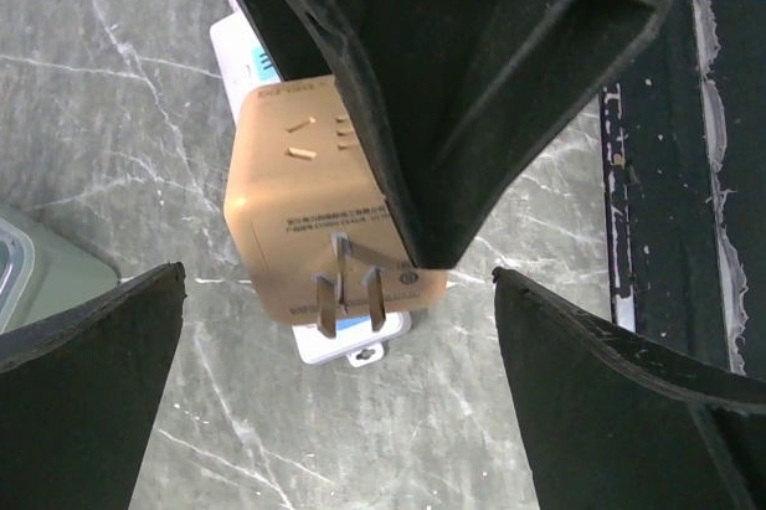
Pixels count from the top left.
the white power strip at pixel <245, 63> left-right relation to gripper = left
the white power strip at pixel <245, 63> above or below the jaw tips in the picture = above
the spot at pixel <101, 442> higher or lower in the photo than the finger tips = lower
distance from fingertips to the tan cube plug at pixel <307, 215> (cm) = 2.4
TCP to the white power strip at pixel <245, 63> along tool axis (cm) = 29.7
